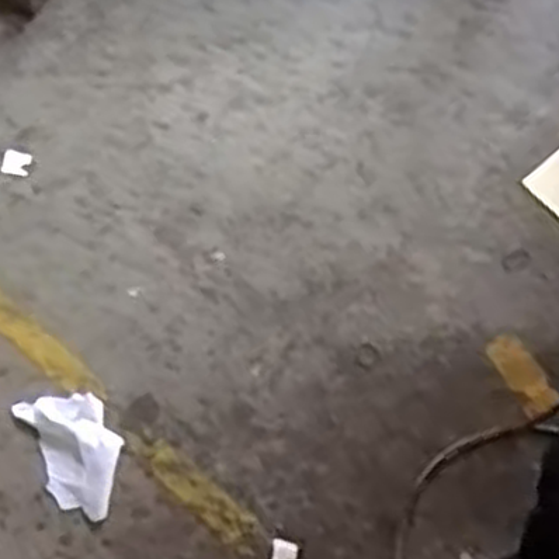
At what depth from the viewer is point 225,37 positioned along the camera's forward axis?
1439 mm

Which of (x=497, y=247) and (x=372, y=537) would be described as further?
(x=497, y=247)

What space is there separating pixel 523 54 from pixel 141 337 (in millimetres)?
655

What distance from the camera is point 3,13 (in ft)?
4.53

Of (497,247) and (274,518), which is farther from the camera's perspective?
(497,247)

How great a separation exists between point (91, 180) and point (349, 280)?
362mm

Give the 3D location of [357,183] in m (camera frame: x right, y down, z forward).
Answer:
(0.101, -0.127, 1.388)

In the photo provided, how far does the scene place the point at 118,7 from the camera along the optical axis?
1428 mm

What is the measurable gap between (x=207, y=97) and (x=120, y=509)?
0.56 m

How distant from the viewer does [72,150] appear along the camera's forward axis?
1362 mm

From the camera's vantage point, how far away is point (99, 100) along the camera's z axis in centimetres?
138.6

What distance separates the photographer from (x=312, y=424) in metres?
1.29

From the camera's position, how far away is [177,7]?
143.6 centimetres

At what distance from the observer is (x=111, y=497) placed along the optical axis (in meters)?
1.22

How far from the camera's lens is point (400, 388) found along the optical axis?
1305mm

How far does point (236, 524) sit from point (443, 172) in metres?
0.53

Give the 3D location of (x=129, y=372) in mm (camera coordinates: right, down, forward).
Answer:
(-185, 115, 1267)

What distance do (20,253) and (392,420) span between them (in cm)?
51.6

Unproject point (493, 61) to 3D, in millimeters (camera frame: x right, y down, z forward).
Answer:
(290, -299, 1458)

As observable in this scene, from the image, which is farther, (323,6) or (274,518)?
(323,6)

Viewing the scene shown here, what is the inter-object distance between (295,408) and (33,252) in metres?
0.39
